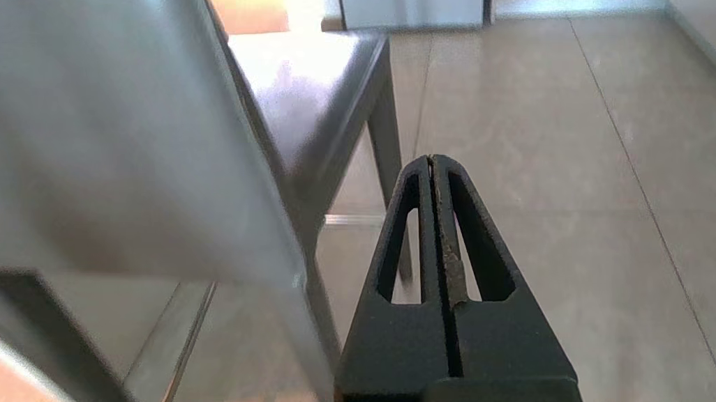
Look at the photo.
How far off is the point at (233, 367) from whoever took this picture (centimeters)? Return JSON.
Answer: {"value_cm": 90.5}
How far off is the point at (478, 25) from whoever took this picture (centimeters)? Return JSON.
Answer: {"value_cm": 189.1}
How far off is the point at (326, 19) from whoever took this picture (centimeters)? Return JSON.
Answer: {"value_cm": 203.2}
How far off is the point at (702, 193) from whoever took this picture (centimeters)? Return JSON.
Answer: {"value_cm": 104.4}
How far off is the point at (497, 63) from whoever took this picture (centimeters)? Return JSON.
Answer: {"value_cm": 166.4}
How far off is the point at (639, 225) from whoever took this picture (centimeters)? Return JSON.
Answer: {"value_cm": 100.3}
